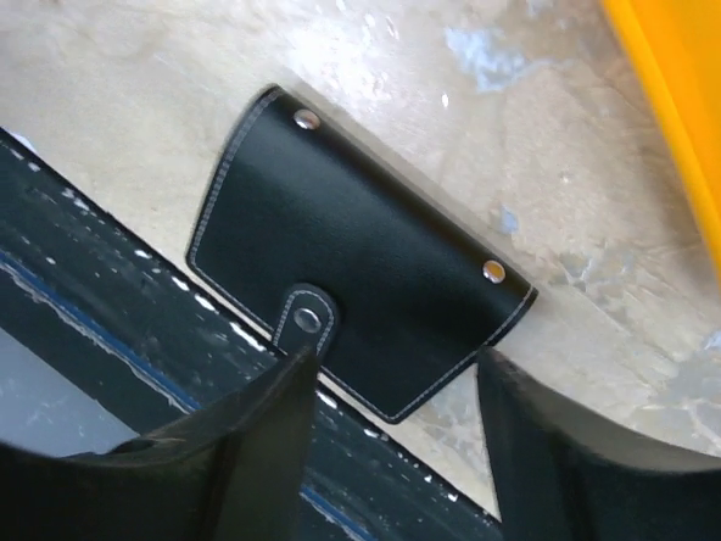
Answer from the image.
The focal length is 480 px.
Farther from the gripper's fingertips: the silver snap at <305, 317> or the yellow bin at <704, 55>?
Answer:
The yellow bin.
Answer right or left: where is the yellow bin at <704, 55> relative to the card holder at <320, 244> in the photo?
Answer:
Right.
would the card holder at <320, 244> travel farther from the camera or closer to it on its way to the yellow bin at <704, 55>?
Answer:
Closer.
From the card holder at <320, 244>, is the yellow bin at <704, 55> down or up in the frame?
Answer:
Up.
